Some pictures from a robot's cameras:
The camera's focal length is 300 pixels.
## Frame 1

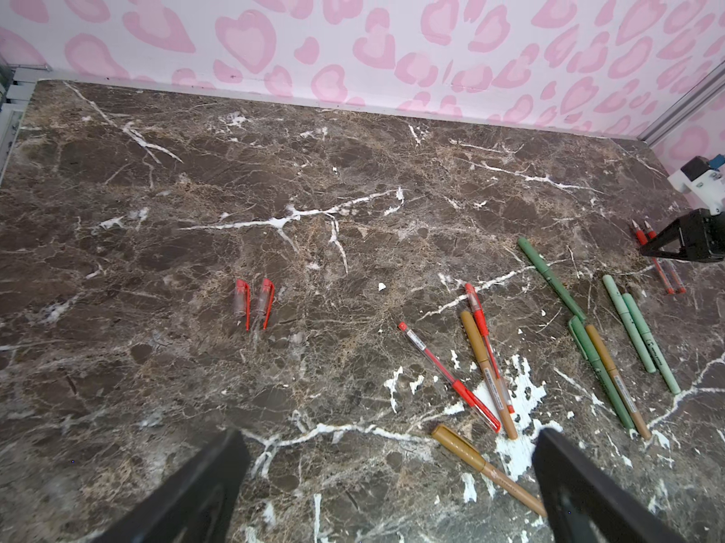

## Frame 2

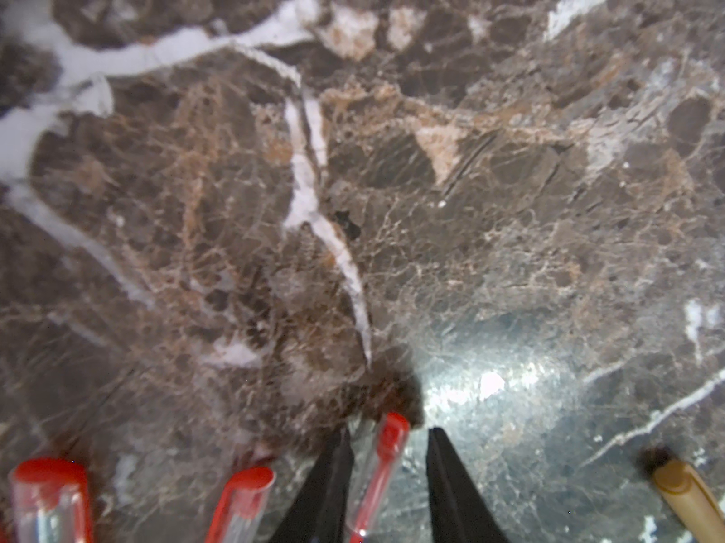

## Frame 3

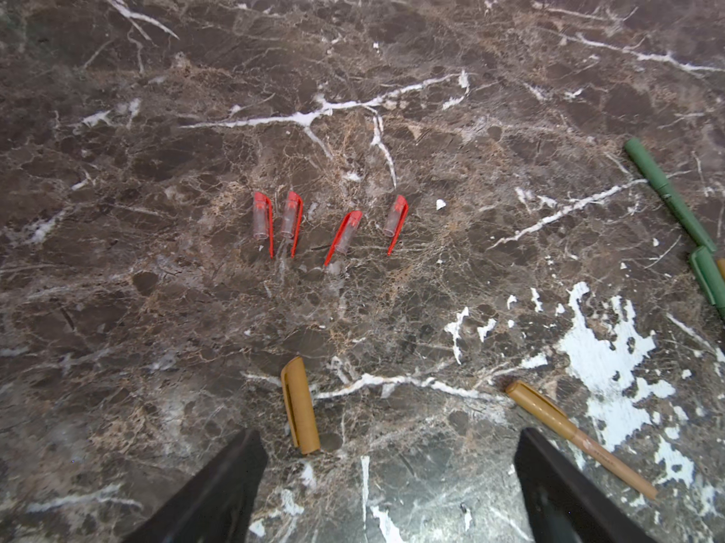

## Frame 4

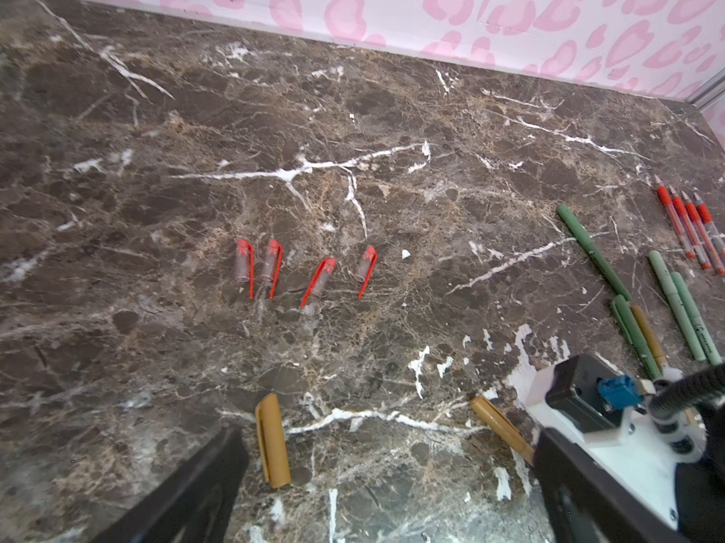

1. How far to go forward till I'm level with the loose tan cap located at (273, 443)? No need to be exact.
About 0.08 m along the axis.
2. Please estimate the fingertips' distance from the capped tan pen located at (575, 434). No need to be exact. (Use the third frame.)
approx 0.21 m
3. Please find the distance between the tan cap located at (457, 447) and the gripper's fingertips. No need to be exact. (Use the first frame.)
My estimate: 0.25 m.
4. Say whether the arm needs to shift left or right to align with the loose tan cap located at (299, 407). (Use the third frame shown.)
That's left.
